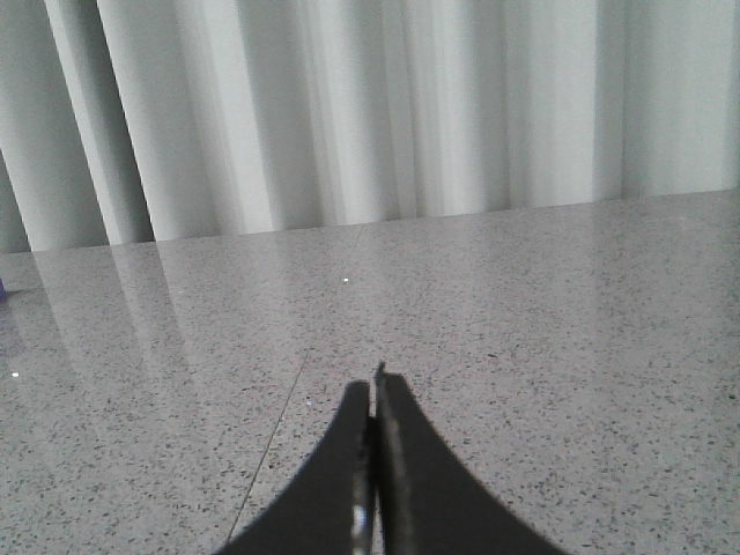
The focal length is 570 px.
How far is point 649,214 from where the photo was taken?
23.73 inches

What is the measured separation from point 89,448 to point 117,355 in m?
0.120

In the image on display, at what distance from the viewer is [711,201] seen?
2.019 ft

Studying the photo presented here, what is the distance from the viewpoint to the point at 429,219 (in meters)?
0.695

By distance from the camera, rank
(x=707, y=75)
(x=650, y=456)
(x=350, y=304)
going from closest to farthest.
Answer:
(x=650, y=456) → (x=350, y=304) → (x=707, y=75)

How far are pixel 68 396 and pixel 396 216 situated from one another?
1.442ft

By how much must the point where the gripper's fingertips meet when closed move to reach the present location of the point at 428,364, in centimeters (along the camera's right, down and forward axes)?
(3.6, 3.1, 23.8)

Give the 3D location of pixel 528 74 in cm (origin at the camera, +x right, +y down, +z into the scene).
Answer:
(18.5, -21.6, 65.3)

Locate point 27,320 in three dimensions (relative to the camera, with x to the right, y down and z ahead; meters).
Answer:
(-0.309, 0.052, 0.524)

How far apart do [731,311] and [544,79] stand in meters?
0.365

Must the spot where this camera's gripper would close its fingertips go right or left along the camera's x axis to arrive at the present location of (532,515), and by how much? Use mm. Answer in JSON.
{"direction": "right", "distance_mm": 64}

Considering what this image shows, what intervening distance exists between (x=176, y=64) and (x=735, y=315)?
63.2 centimetres

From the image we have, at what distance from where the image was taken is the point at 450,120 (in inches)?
25.98

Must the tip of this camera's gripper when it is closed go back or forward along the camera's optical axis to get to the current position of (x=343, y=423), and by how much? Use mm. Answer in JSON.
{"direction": "back", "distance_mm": 23}

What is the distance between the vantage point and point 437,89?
0.654 meters

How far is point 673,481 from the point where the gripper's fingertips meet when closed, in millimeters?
185

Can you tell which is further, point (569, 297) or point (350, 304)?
point (350, 304)

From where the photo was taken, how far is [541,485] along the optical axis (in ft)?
0.812

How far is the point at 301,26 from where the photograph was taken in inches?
26.03

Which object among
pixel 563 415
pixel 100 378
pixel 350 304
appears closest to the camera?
pixel 563 415

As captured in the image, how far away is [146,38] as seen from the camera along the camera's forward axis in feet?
2.219

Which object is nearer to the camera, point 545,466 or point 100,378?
point 545,466

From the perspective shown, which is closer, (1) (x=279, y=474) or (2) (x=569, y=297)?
(1) (x=279, y=474)

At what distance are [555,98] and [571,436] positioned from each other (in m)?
0.477

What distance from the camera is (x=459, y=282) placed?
0.480 meters

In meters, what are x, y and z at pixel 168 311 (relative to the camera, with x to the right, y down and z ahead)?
(-0.174, 0.042, 0.502)

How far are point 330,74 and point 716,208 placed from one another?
43.8cm
